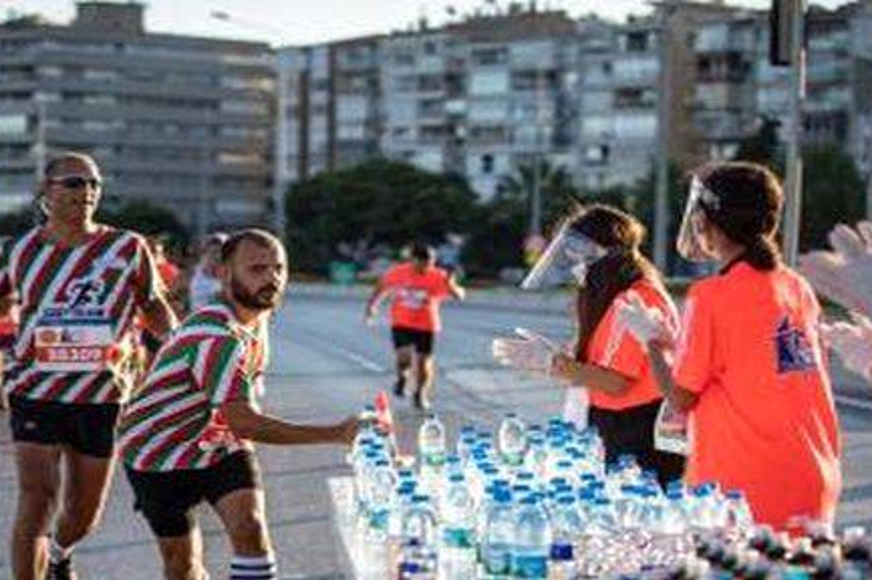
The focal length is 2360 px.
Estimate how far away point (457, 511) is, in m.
7.14
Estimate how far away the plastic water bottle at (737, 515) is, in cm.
631.2
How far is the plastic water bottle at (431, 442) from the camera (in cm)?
982.8
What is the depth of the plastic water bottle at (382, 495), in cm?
767.6
